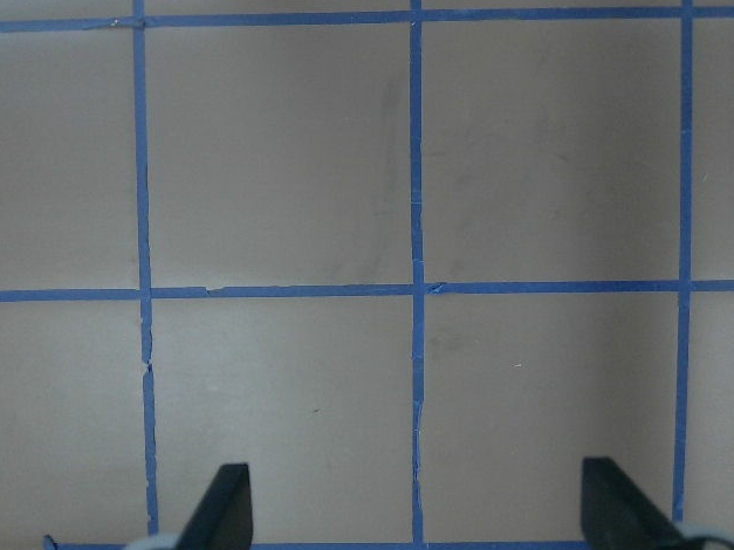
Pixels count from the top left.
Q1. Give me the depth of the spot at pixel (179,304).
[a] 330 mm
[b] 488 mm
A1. b

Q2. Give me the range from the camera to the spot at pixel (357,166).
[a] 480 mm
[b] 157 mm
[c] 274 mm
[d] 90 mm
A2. a

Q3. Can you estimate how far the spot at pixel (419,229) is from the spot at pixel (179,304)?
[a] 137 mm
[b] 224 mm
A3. b

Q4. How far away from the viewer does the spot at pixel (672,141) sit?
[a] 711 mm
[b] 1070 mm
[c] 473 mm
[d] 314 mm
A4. c

